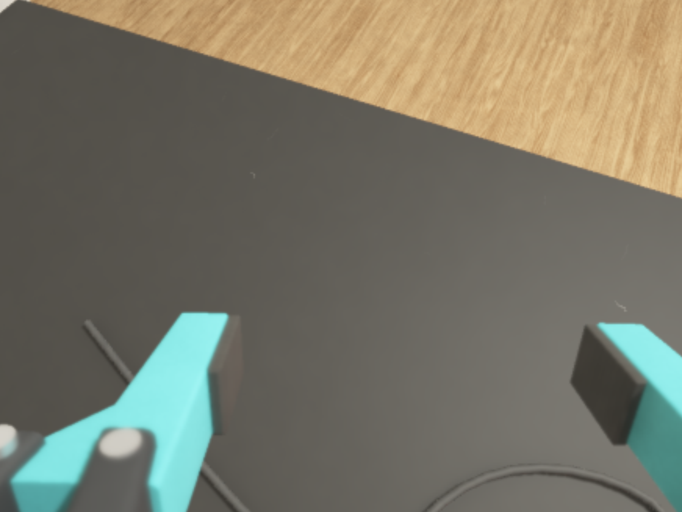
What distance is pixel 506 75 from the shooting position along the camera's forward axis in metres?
1.89

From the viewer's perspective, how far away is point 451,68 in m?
1.92

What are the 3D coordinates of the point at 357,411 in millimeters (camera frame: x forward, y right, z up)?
(334, 11, -103)

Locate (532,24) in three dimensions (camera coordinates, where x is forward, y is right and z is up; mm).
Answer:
(2045, 752, 908)

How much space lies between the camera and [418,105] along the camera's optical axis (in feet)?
5.99

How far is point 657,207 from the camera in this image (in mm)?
415

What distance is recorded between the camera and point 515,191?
0.43m

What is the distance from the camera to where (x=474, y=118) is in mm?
1786

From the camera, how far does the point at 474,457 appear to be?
0.32m

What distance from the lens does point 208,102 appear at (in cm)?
49.1

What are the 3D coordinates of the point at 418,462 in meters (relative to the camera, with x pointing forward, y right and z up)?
(0.317, 0.049, -0.130)

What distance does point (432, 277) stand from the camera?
386mm
